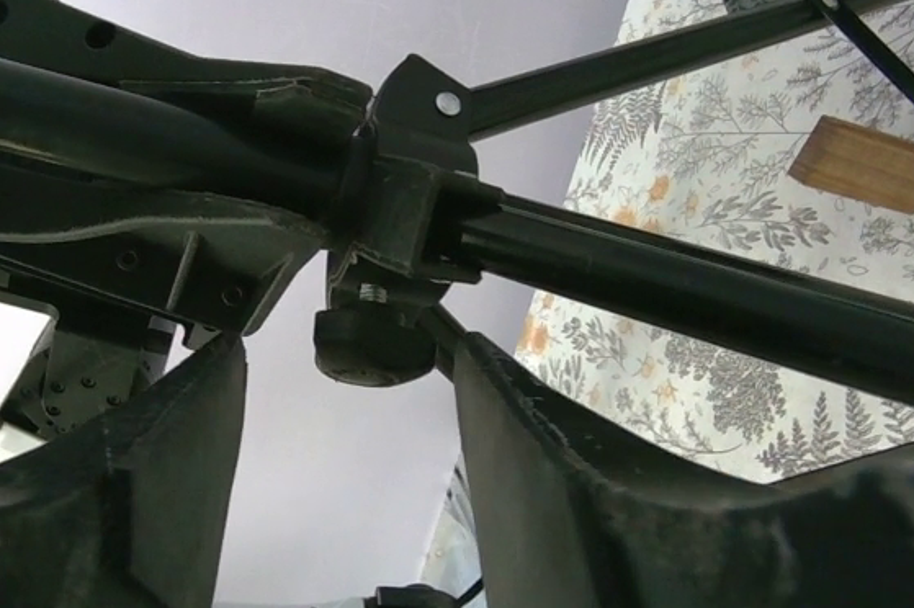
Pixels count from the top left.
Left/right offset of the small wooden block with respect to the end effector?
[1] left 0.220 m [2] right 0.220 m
[2] right 0.220 m
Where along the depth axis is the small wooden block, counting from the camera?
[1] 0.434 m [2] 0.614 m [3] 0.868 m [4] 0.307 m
[4] 0.307 m
